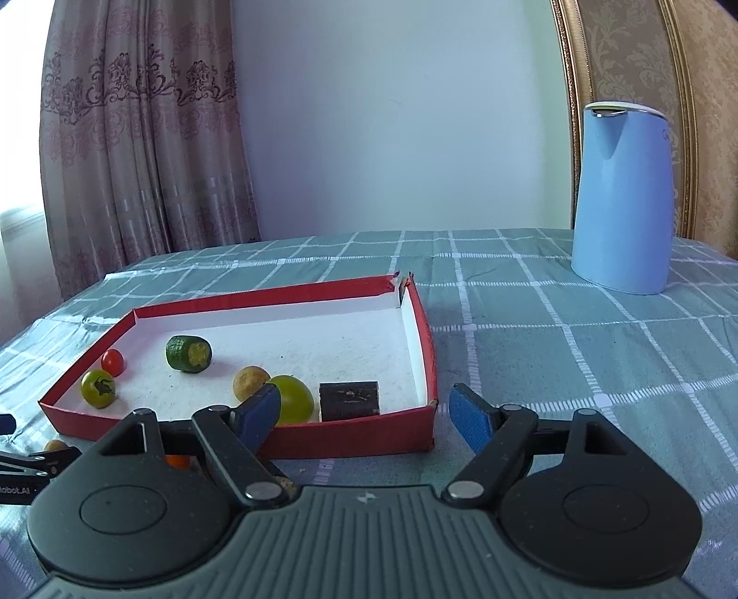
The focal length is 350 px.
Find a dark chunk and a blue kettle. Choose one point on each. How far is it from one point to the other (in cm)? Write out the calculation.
Dark chunk: pixel (349, 400), depth: about 18.5 cm
Blue kettle: pixel (622, 198), depth: about 30.9 cm
Gap across the image: about 36.0 cm
Depth gap = 30.9 - 18.5 = 12.4 cm
Straight-line distance = sqrt(gap across the image^2 + depth gap^2) = sqrt(36.0^2 + 12.4^2) = 38.1 cm
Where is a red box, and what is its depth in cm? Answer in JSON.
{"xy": [350, 440], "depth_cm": 17.6}
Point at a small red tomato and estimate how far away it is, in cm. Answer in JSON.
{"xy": [112, 362], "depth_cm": 27.3}
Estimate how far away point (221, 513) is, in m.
0.048
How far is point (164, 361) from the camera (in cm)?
29.6
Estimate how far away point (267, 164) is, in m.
1.300
